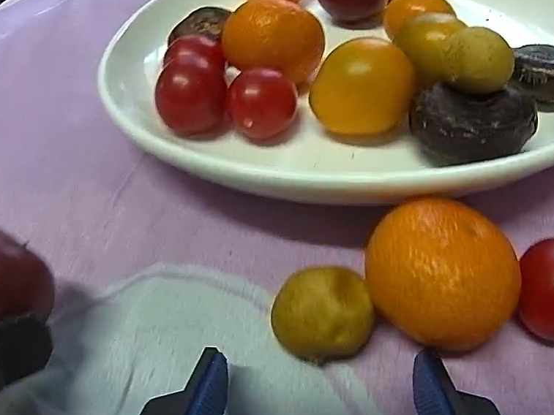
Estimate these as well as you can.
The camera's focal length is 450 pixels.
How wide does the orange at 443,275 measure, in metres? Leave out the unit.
0.042

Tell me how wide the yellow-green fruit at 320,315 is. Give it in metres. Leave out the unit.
0.028

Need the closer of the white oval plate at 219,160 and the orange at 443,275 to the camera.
orange

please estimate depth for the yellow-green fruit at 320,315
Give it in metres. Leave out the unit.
0.116

